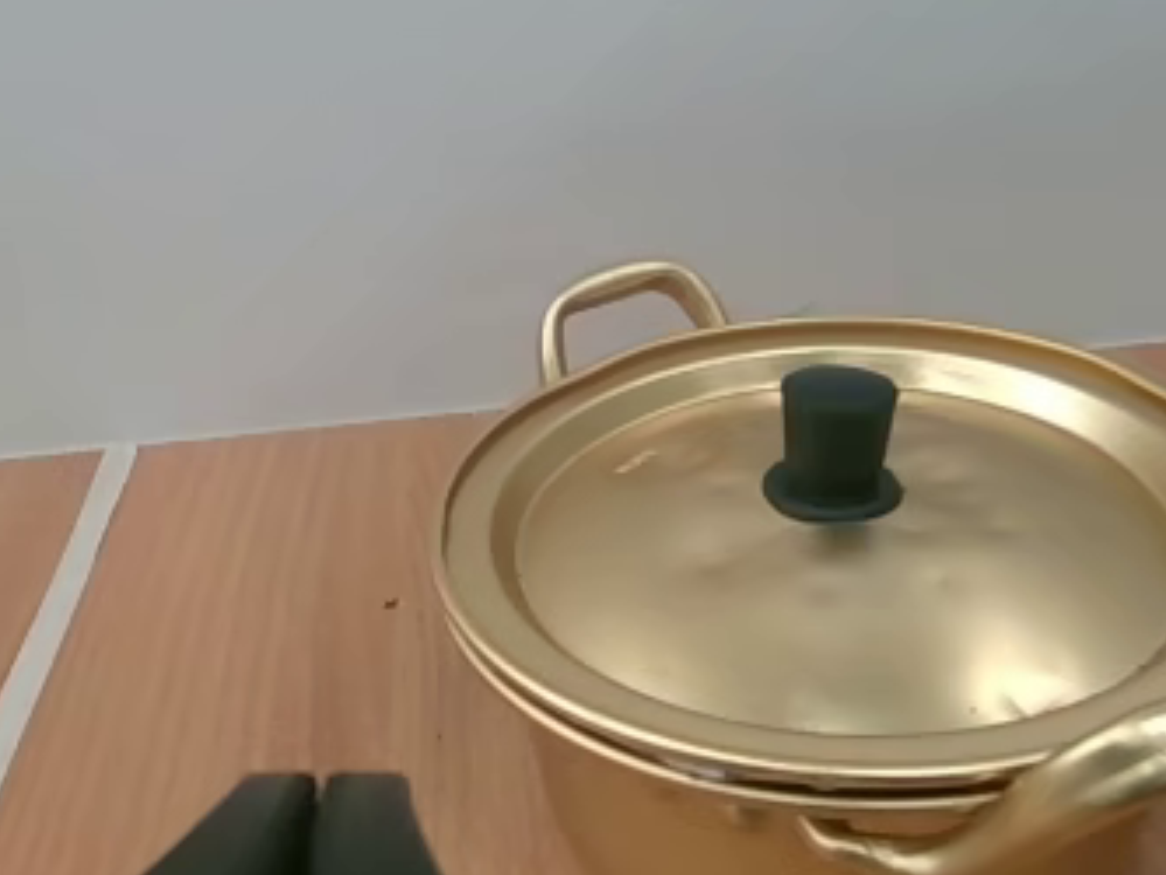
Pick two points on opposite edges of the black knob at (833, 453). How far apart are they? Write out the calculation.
True size ≈ 3.2 cm
Edges: (833, 365), (833, 523)
Size in the image = 523 − 365 = 158 px
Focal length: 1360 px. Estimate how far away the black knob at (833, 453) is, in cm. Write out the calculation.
Depth = focal length × true size ÷ size in the image = 1360 × 3.2 ÷ 158 = 27.5 cm
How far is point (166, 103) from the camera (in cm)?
44.2
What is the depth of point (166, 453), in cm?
50.3
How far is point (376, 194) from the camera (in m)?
0.46
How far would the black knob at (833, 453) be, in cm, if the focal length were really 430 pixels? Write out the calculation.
Depth = focal length × true size ÷ size in the image = 430 × 3.2 ÷ 158 = 8.7 cm
